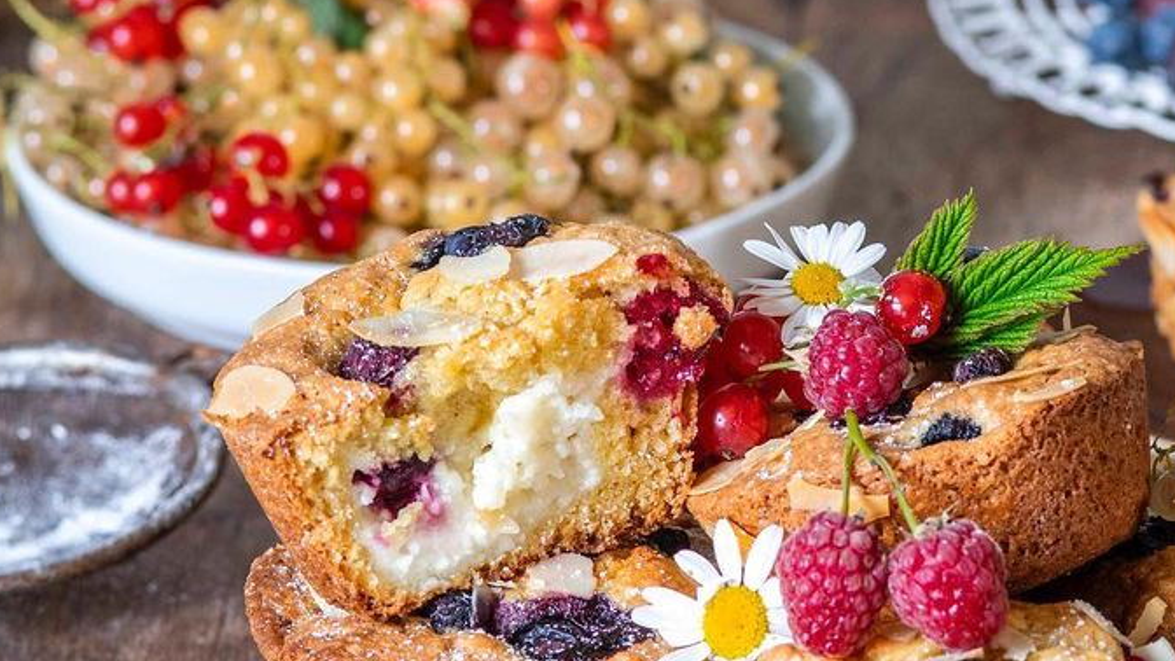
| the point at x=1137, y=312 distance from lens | 0.864 m. |
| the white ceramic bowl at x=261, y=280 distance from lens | 0.833 m. |
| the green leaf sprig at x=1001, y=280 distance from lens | 0.714 m. |
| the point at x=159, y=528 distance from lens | 0.798 m. |
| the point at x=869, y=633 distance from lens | 0.675 m. |
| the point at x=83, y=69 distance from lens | 0.875 m. |
